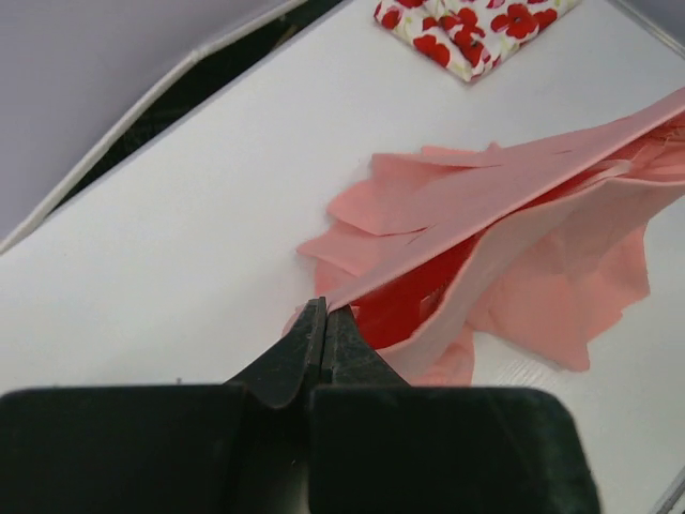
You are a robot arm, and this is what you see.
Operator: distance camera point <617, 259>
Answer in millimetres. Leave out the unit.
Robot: 469
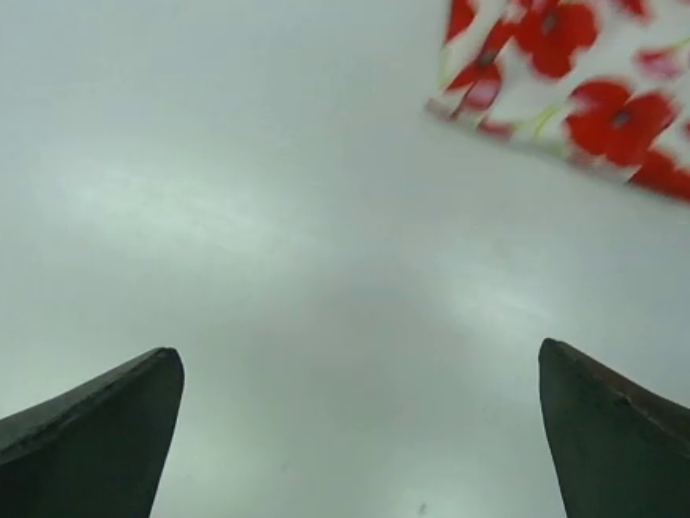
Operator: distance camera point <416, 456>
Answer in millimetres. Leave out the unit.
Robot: 381
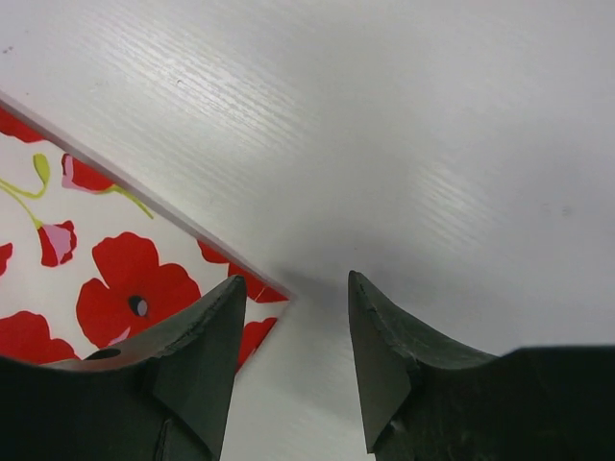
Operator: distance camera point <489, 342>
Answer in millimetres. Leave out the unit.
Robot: 165
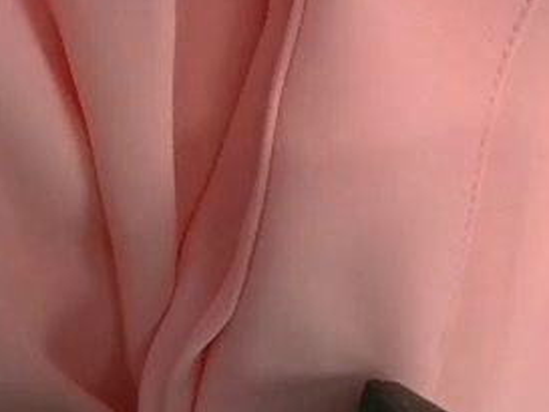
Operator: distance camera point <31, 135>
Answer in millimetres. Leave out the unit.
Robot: 125
